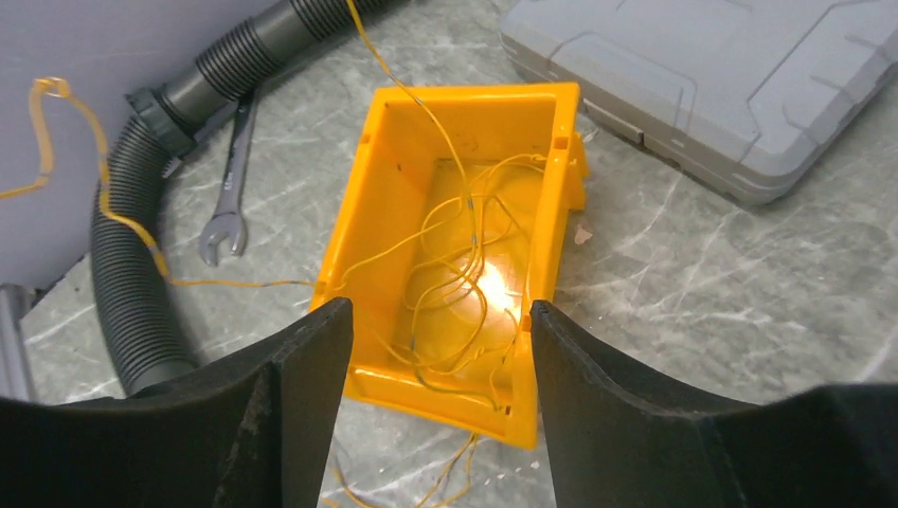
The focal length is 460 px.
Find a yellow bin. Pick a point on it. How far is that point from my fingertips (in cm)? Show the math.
Where the fingertips would meet: at (439, 309), depth ≈ 14.9 cm
Yellow bin: at (397, 159), depth ≈ 28.3 cm
Ahead = object depth - fingertip depth = 28.3 - 14.9 = 13.4 cm
Right of the fingertips ≈ -3.1 cm
Down from the fingertips ≈ -7.6 cm
Straight-line distance = √(ahead² + right² + down²) = √(13.4² + (-3.1)² + (-7.6)²) = 15.7 cm
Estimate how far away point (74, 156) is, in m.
0.423
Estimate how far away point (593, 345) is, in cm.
10.2
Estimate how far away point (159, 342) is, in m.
0.329
